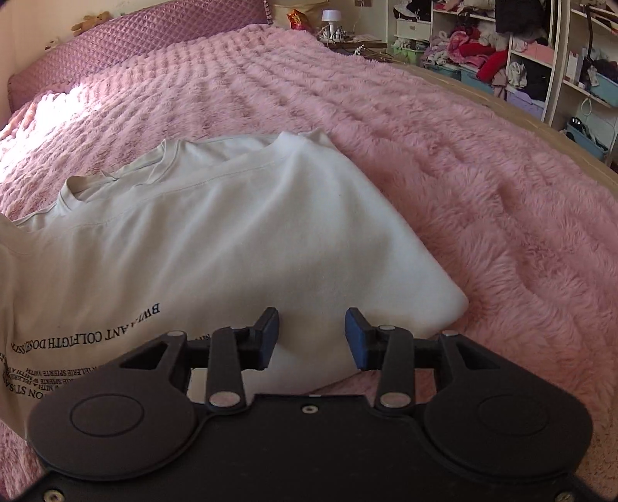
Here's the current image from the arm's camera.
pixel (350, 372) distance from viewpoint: 13.3 cm.
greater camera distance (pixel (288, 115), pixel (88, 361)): Pixel (288, 115).
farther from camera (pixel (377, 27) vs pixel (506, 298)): Pixel (377, 27).
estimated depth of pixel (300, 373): 13.3 cm.
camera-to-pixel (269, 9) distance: 140.0 cm.
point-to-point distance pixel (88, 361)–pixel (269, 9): 209.9 cm.
